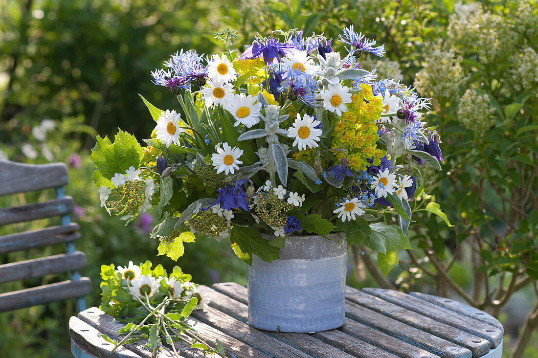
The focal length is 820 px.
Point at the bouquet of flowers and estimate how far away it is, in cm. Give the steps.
Position in the image: (274, 149)
Edges: (94, 163), (436, 136)
Size in the image = sqrt((436 - 94)**2 + (163 - 136)**2) = 343 px
Physical size ~ 42.4 cm
Distance from the camera = focal length * physical size / size in the image = 820 * 42.4 / 343 = 101.4 cm
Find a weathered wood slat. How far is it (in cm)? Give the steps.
Position in the image: (440, 315)
Edges: (366, 288), (501, 337)
Size in the image = sqrt((501 - 366)**2 + (337 - 288)**2) = 144 px
Physical size ~ 21.0 cm
Distance from the camera = focal length * physical size / size in the image = 820 * 21.0 / 144 = 119.6 cm
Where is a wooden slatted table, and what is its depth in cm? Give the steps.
Position in the image: (353, 337)
Edges: (69, 331), (502, 327)
Size in the image = sqrt((502 - 69)**2 + (331 - 327)**2) = 433 px
Physical size ~ 59.1 cm
Distance from the camera = focal length * physical size / size in the image = 820 * 59.1 / 433 = 111.9 cm
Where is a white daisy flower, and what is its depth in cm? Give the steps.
Position in the image: (168, 127)
Edges: (167, 147), (169, 110)
Size in the image = sqrt((169 - 167)**2 + (147 - 110)**2) = 37 px
Physical size ~ 4.5 cm
Distance from the camera = focal length * physical size / size in the image = 820 * 4.5 / 37 = 99.7 cm
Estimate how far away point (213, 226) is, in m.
1.006
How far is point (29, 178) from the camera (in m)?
1.603
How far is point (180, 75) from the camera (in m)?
1.020
